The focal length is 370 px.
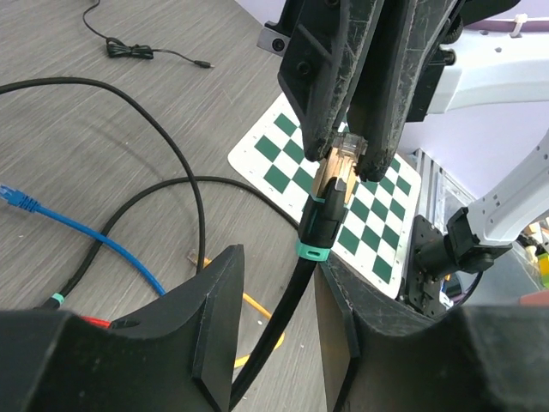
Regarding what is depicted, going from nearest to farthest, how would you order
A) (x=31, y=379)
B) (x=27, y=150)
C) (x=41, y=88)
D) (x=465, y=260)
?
(x=31, y=379) < (x=27, y=150) < (x=41, y=88) < (x=465, y=260)

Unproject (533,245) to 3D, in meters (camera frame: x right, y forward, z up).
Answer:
(0.647, 0.899, -0.100)

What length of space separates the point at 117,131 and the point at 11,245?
0.172m

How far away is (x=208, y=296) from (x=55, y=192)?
0.348 m

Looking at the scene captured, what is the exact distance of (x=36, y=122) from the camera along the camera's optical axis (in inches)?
15.49

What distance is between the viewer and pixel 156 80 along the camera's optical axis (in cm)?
51.1

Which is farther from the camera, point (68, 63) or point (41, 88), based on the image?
point (68, 63)

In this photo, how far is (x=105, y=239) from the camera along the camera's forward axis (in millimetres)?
365

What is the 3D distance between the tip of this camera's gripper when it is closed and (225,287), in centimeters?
5.0

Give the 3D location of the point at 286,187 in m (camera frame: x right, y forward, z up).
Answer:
(0.018, 0.551, 0.027)

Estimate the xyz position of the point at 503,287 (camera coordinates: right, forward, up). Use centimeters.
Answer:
(47.2, 74.7, -16.7)

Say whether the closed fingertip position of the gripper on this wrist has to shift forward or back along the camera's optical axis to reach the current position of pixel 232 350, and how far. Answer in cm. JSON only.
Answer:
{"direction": "back", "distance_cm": 3.3}

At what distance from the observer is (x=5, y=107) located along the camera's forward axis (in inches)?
15.09

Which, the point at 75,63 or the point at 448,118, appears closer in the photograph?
the point at 75,63

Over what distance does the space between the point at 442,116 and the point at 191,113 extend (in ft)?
1.791

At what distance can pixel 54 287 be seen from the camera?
334 mm

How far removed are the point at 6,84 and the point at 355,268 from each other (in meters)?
0.488

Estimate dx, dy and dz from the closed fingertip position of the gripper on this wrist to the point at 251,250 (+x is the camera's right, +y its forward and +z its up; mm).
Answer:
(-29, 319, -37)

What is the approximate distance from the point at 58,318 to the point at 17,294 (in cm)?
35.1

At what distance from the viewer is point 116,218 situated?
388mm

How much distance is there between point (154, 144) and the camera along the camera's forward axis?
18.20 inches

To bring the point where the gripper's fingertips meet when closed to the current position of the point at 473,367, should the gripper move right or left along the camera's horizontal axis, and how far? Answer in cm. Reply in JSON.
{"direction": "right", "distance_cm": 1.7}

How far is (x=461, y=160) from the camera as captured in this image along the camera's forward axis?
836 millimetres

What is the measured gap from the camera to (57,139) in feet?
1.306

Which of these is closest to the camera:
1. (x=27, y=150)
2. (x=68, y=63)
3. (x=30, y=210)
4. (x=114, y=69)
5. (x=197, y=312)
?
(x=197, y=312)

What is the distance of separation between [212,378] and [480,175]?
914 millimetres

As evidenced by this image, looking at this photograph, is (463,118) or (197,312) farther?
(463,118)
